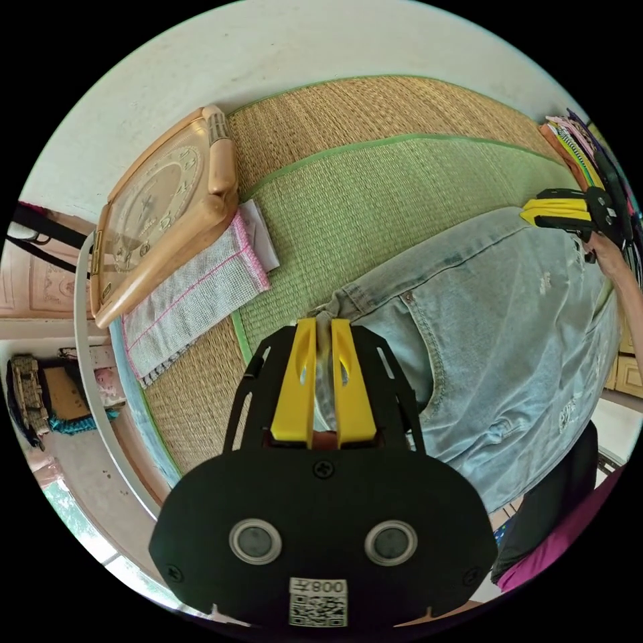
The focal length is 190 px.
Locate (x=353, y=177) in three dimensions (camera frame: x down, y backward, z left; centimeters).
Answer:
(-26.6, -27.0, -5.4)

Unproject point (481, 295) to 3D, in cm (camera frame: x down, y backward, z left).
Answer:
(-5.0, -22.7, -24.4)

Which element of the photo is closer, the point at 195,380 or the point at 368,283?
the point at 368,283

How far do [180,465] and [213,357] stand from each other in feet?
1.203

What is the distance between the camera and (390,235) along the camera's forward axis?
27.0 centimetres

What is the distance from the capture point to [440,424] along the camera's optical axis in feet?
0.725

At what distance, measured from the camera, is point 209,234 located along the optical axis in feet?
0.842

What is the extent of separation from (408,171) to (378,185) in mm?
75

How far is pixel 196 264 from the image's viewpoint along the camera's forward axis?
0.937 ft

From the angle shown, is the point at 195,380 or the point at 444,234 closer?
the point at 444,234

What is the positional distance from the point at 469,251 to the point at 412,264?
4.41 inches

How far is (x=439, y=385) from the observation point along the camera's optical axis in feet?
0.759

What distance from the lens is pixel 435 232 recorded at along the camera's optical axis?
0.856 ft

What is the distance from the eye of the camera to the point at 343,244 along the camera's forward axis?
0.279 metres

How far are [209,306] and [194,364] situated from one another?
13.5cm

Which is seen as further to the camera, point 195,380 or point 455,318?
point 195,380

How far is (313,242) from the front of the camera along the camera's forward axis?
0.284 meters

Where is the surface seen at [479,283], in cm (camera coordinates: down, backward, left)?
(-6.8, -22.9, -24.4)

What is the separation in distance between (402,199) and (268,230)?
238 millimetres

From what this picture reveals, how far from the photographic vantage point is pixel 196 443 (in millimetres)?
325

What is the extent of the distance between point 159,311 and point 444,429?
0.549m
